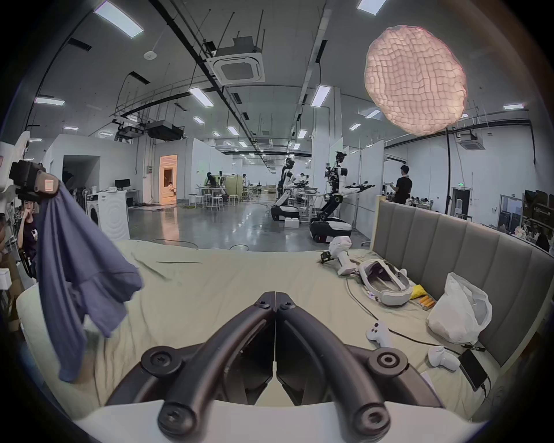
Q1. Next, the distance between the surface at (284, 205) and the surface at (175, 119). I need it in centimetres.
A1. 596.3

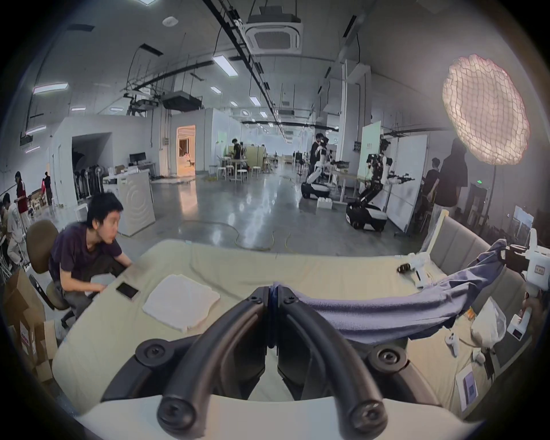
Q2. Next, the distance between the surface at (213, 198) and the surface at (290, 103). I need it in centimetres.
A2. 550.5

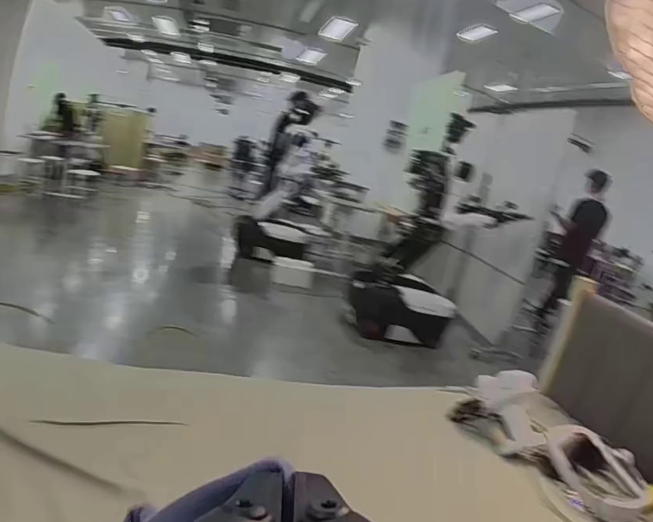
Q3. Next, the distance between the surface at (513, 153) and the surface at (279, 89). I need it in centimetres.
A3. 460.0

